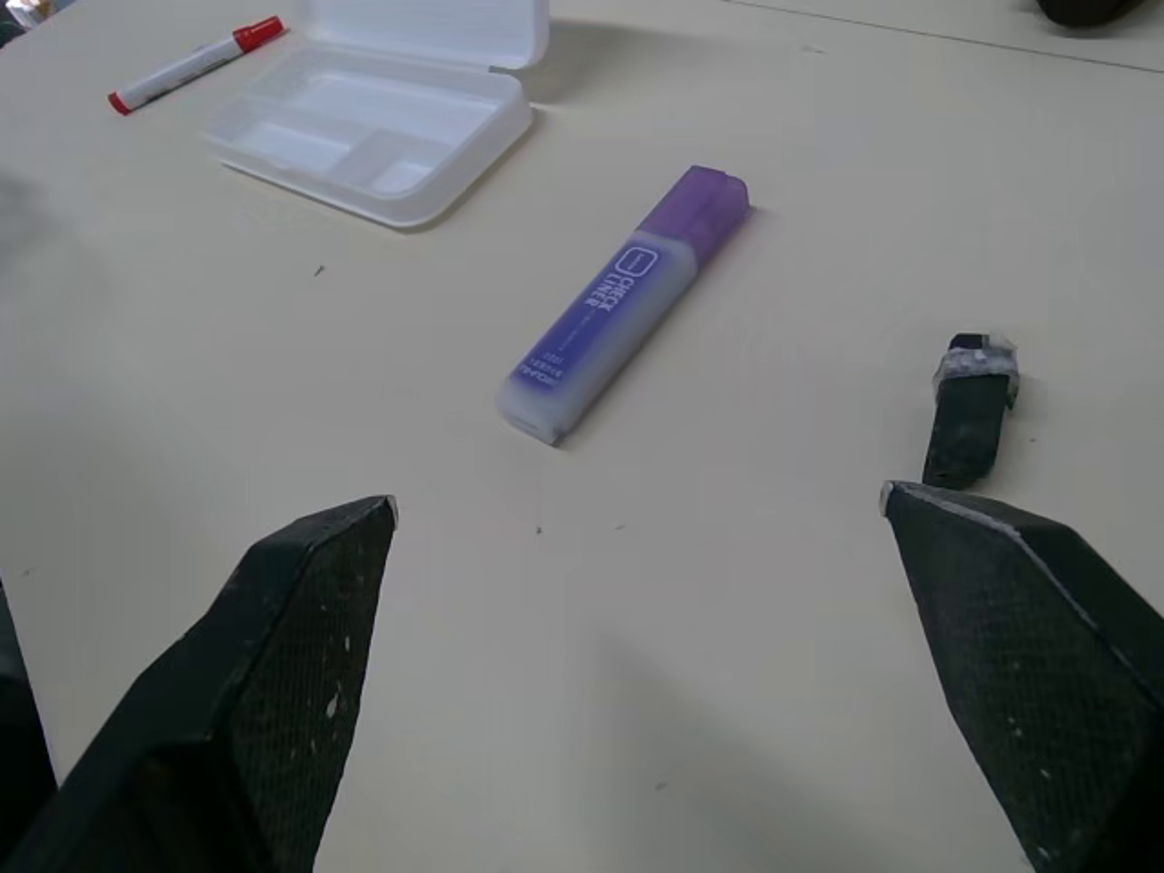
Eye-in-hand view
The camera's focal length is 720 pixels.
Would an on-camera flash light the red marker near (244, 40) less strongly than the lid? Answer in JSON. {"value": "yes"}
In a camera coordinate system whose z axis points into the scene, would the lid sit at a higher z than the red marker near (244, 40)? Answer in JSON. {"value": "no"}
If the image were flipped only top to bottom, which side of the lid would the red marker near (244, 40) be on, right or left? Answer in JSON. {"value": "left"}
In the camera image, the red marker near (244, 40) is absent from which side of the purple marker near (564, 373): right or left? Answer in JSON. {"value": "right"}
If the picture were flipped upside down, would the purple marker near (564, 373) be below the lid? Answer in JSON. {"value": "no"}
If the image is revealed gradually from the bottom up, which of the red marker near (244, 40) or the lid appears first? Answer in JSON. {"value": "the lid"}
